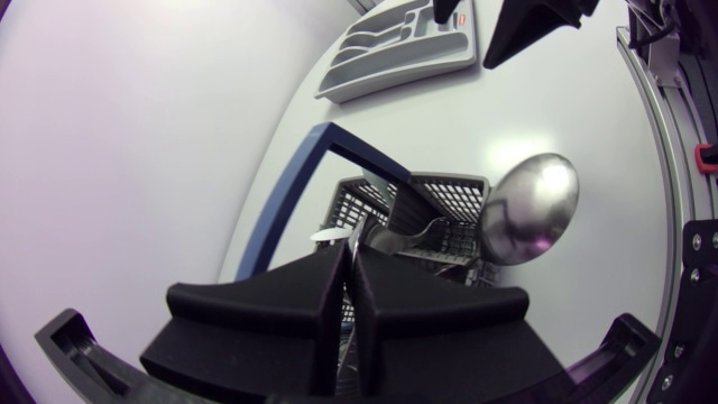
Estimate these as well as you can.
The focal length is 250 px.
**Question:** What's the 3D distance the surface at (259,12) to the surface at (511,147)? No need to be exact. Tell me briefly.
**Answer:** roughly 904 millimetres

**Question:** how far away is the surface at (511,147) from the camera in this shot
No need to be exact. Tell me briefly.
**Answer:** Around 259 millimetres.

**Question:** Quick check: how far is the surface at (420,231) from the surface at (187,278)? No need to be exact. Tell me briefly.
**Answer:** Estimated: 674 millimetres.

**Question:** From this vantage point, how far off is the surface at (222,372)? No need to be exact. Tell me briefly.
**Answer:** Roughly 28 millimetres from the viewpoint.

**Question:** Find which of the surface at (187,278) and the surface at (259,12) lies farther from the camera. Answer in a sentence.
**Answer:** The surface at (259,12) is farther.

